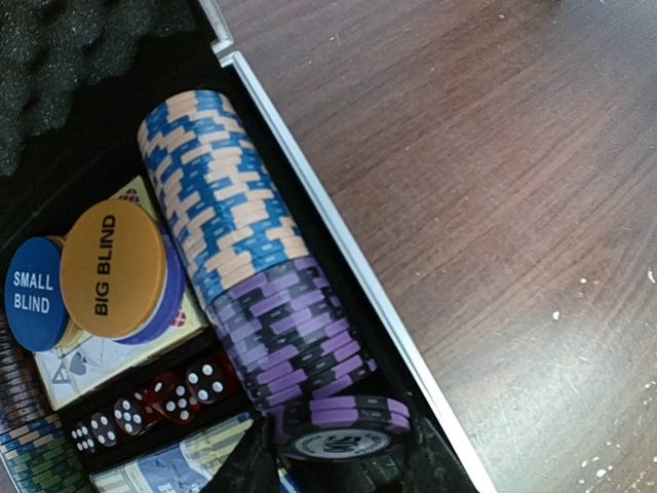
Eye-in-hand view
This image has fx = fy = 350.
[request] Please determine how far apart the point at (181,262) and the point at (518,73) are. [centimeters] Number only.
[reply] 17.7
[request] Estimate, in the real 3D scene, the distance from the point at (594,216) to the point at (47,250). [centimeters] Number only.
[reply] 24.1
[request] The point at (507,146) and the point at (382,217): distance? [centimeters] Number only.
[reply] 6.8
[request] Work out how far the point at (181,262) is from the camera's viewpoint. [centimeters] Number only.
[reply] 10.8
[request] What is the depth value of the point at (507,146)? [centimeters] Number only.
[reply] 13.8
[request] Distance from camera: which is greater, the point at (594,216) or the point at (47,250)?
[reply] point at (594,216)
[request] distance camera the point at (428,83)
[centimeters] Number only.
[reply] 14.3
